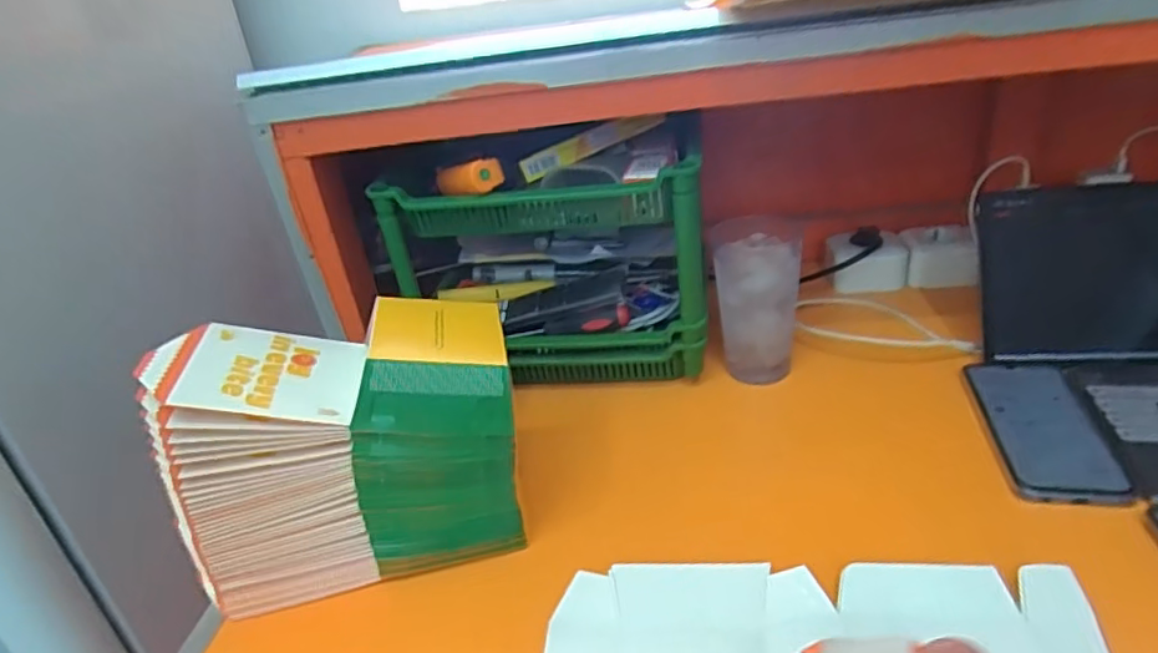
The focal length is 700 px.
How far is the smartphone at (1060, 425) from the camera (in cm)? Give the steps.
Edge pixels: (965, 367), (1157, 494)
True size across the view ≈ 18.4 cm
Apparent size = √((1157 − 965)² + (494 − 367)²) = 230 px
Depth = focal length × true size / apparent size = 700 × 18.4 / 230 = 56.0 cm
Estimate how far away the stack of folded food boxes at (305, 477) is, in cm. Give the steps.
Edge pixels: (157, 470), (512, 382)
True size across the view ≈ 26.8 cm
Apparent size = √((512 − 157)² + (470 − 382)²) = 366 px
Depth = focal length × true size / apparent size = 700 × 26.8 / 366 = 51.3 cm
